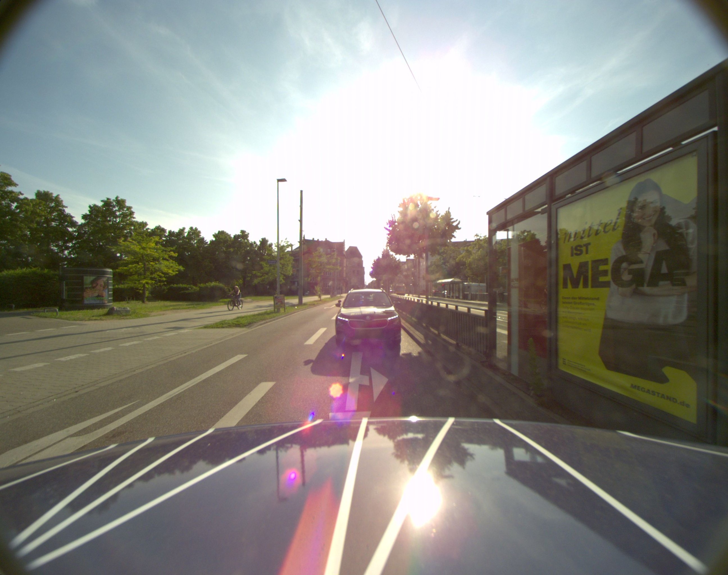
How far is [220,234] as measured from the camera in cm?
4748

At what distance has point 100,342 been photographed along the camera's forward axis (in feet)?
25.1

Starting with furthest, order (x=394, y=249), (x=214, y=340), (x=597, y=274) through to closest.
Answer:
(x=394, y=249) > (x=214, y=340) > (x=597, y=274)

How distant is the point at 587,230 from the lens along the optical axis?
93.0 inches

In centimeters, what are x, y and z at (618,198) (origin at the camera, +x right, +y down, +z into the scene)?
(199, -72, 201)

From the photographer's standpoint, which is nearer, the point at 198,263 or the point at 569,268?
the point at 569,268

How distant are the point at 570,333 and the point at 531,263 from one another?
1136 mm

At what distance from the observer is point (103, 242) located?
32.4m

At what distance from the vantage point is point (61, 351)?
6.64m

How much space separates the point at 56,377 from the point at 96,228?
135 ft

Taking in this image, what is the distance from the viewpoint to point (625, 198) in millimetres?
2012

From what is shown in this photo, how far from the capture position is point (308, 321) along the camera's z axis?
13.4 meters

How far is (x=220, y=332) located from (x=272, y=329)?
192cm

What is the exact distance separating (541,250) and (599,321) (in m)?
1.21

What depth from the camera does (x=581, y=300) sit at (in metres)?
2.39

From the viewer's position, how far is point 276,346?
303 inches

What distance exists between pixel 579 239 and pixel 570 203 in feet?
1.25

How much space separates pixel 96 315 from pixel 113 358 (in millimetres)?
11695

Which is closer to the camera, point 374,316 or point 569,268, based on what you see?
point 569,268

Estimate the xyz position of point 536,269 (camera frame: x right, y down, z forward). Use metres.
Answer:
(2.16, -0.26, 3.23)

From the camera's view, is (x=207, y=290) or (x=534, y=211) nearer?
(x=534, y=211)

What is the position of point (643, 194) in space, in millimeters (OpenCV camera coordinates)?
(2047, -708, 1884)

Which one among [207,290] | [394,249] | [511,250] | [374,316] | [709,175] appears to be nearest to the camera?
[709,175]
